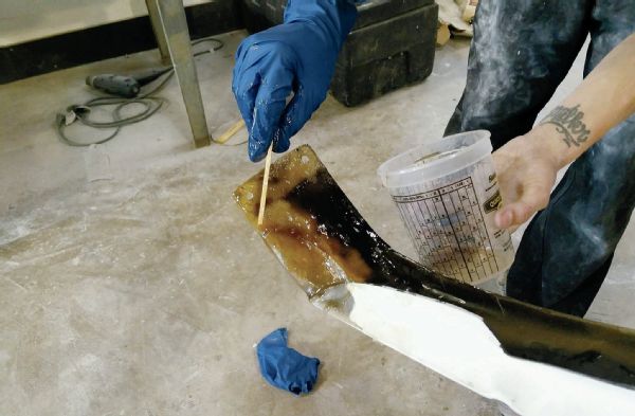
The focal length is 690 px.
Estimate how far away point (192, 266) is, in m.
1.029
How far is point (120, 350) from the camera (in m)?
0.919
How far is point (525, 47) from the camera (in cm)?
72.8
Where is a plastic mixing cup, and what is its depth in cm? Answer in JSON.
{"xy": [452, 206], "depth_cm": 62.8}
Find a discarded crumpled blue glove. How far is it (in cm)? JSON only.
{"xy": [286, 364], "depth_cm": 86.7}
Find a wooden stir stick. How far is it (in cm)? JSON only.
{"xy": [265, 185], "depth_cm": 68.3}
